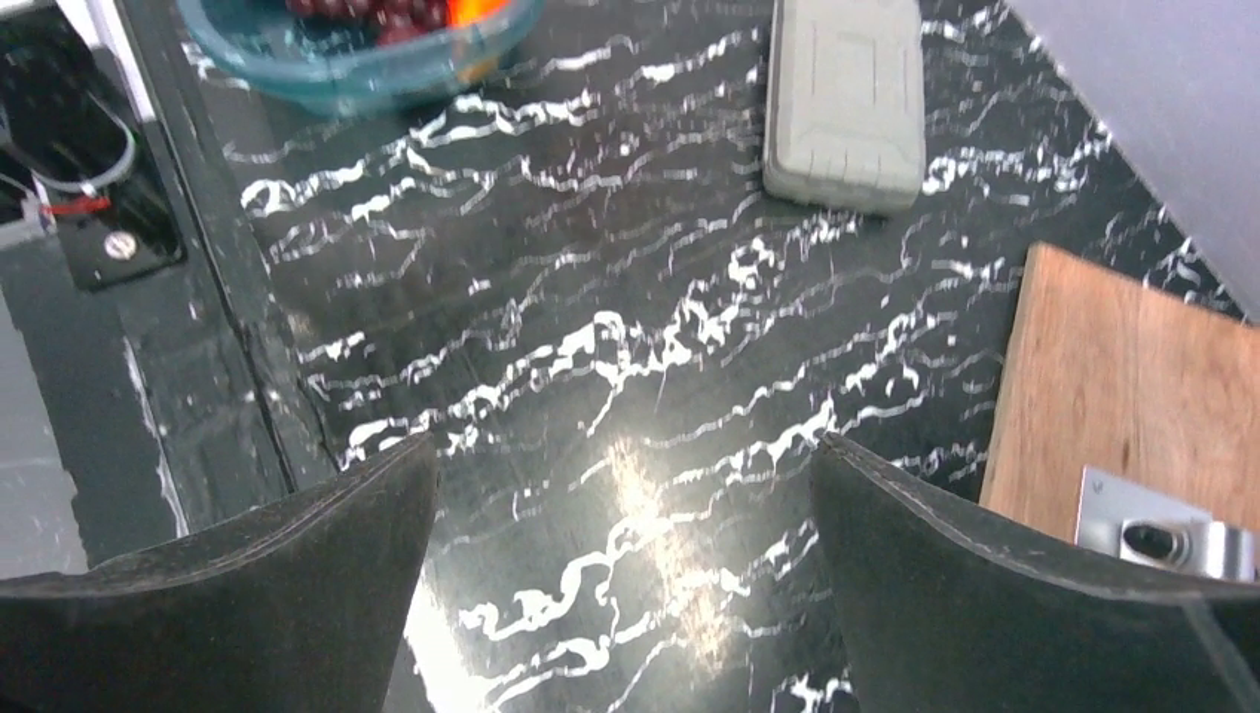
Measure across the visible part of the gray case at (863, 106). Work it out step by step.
True size ≈ 12.4 cm
Endpoints: (767, 106), (923, 106)
Apparent size = 923 - 767 = 156 px
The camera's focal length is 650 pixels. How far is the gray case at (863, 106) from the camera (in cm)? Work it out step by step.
Distance from the camera = focal length · true size / apparent size = 650 · 12.4 / 156 = 51.7 cm
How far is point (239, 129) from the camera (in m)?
0.49
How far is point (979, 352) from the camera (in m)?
0.50
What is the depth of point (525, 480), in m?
0.43
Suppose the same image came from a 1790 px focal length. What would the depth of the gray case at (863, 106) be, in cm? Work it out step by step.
Distance from the camera = focal length · true size / apparent size = 1790 · 12.4 / 156 = 142.3 cm
